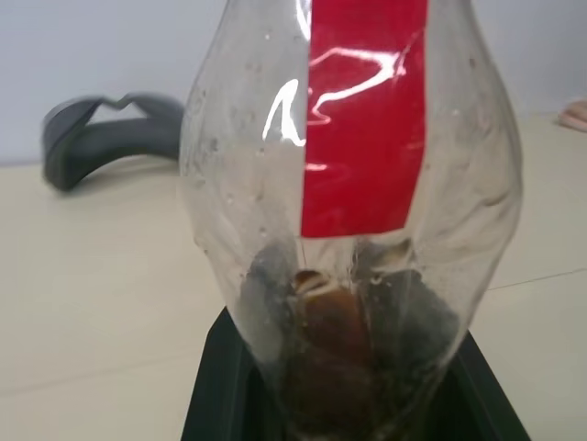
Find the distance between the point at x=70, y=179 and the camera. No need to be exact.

14 inches

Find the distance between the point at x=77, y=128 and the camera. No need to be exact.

13 inches

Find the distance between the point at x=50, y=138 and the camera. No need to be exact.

13 inches

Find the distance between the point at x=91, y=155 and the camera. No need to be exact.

14 inches

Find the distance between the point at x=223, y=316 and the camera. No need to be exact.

3 inches

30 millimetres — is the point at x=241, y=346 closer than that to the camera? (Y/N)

N

